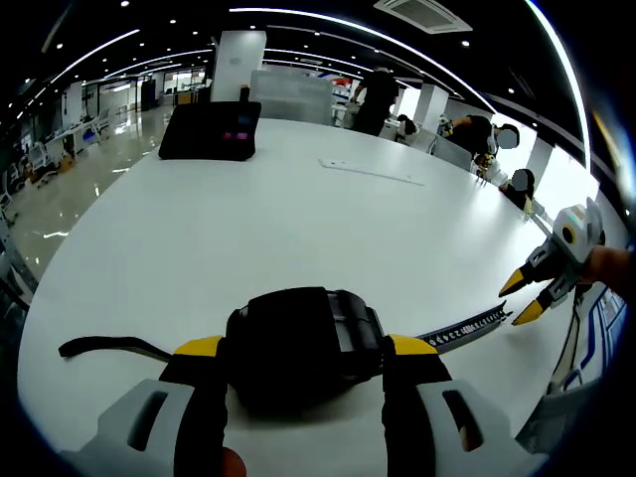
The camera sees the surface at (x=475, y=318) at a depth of 18.3 cm.
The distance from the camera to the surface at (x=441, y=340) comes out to 16.0 cm.
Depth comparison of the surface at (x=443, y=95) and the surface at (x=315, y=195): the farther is the surface at (x=443, y=95).
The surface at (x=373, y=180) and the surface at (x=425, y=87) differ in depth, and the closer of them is the surface at (x=373, y=180).
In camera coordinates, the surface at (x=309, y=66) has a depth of 485.6 cm.
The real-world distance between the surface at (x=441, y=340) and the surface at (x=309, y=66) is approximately 728.7 cm.
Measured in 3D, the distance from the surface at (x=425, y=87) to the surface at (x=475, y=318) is 675.1 cm.
